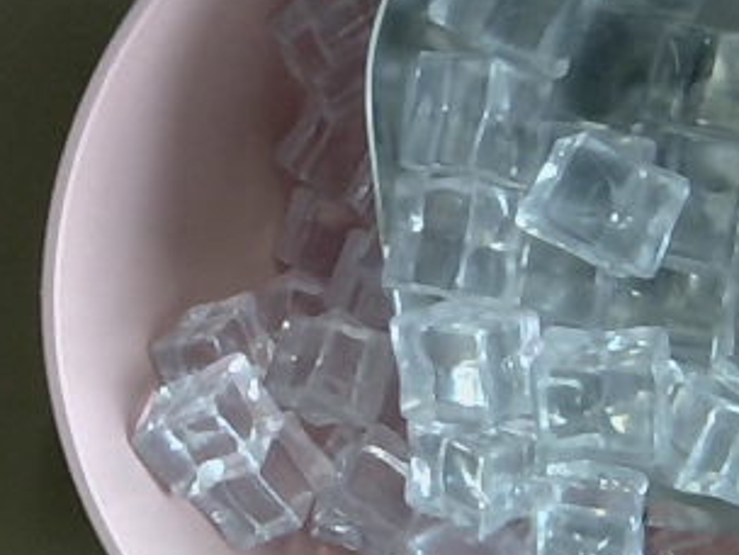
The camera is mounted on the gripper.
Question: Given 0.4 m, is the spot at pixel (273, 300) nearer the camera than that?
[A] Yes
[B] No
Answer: [A]

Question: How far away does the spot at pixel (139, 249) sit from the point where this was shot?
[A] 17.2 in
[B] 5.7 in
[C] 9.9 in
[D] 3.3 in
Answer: [C]

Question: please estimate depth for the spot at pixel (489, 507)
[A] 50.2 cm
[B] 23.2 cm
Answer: [B]

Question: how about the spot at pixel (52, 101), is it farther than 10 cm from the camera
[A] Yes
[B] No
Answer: [A]

